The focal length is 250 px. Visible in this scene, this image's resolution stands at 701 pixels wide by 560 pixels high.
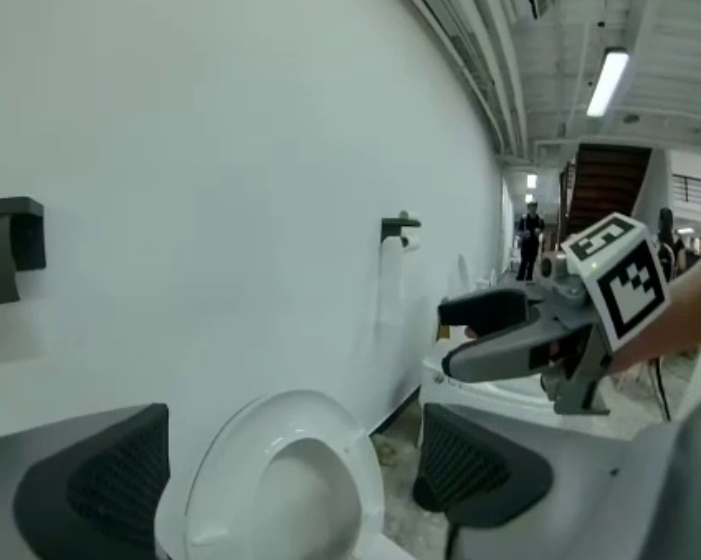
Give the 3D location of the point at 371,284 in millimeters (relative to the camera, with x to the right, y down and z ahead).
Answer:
(79, 18, 951)

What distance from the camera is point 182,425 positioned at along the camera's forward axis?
0.410m

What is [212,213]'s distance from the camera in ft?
1.447

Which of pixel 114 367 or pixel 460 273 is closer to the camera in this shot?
pixel 114 367

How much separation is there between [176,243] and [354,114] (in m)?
0.726

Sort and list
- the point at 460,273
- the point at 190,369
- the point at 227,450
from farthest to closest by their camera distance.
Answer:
the point at 460,273 → the point at 190,369 → the point at 227,450

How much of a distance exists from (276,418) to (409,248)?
31.42 inches

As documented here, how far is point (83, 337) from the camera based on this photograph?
259 millimetres

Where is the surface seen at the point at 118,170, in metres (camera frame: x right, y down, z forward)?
(-0.379, -0.195, 0.286)

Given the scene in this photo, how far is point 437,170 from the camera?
144.6 centimetres

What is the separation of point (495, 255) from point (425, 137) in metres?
3.274

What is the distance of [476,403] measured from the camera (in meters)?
0.958

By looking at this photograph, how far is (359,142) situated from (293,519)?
1013mm

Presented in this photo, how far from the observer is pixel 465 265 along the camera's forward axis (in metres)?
1.222

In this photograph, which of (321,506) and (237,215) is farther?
(237,215)

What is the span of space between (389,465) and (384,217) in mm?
1134

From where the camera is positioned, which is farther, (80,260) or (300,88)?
(300,88)

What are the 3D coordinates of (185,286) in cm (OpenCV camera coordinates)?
(-31.5, 1.1, 41.1)

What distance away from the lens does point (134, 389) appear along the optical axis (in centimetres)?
33.2

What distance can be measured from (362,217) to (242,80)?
21.94 inches

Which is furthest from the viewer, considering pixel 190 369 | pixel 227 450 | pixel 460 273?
pixel 460 273

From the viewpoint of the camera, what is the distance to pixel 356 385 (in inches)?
37.66

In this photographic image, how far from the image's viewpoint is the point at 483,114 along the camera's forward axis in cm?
278.8
